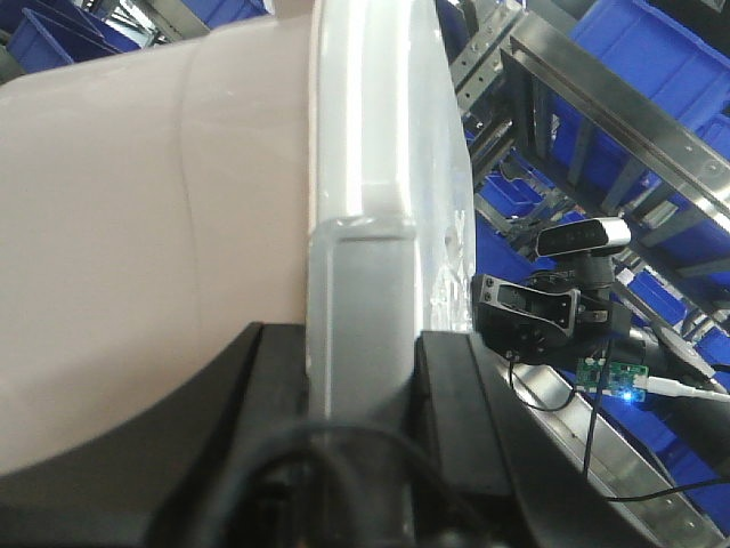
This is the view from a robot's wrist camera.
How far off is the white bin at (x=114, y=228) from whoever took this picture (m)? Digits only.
0.156
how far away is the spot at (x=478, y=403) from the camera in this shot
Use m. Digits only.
0.086
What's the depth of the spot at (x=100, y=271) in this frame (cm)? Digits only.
15.4
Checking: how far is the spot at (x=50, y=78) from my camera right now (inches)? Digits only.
7.1
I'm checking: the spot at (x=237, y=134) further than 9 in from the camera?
no
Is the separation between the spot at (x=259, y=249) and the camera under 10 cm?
no
